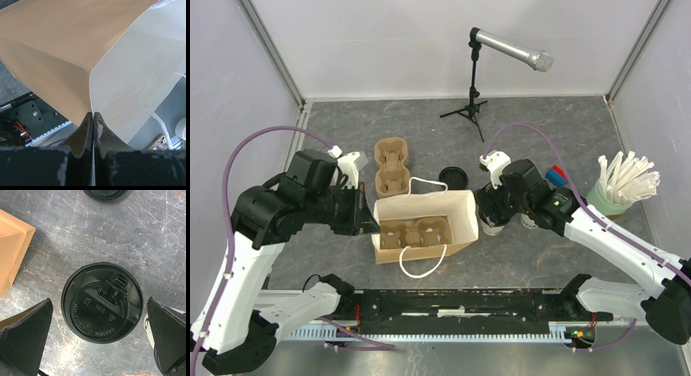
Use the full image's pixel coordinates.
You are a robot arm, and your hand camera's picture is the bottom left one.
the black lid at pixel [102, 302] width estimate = 3.5 inches
